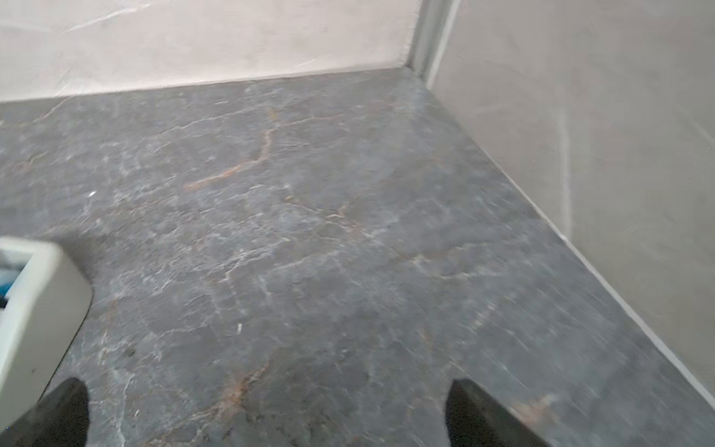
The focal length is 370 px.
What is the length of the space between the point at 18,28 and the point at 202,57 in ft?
0.658

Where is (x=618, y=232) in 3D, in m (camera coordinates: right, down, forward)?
(0.202, 0.003, 0.355)

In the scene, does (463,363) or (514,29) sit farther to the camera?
(514,29)

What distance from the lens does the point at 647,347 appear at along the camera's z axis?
290mm

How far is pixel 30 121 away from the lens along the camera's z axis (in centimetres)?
31.2

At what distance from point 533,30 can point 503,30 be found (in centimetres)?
3.7

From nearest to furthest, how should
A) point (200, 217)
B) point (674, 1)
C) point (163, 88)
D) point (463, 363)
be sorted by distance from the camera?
1. point (463, 363)
2. point (200, 217)
3. point (674, 1)
4. point (163, 88)

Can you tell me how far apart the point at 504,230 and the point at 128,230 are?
30.3 cm

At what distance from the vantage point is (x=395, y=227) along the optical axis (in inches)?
12.34

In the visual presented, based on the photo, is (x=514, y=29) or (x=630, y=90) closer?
(x=630, y=90)

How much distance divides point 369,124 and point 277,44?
164 millimetres

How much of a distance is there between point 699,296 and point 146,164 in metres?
0.430

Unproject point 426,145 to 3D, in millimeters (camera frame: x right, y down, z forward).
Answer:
(65, -76, 392)

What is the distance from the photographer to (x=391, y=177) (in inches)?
13.82

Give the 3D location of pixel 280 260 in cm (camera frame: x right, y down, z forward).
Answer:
(-5.9, 2.6, 27.2)

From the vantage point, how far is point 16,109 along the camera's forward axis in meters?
0.321

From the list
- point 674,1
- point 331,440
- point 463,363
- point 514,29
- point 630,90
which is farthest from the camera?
point 514,29

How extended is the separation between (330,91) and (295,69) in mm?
81

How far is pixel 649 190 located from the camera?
1.100 feet

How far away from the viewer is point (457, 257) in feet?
1.004

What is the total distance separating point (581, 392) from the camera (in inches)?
10.24

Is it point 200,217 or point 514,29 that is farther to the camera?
point 514,29

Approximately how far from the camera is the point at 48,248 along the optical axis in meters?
0.183
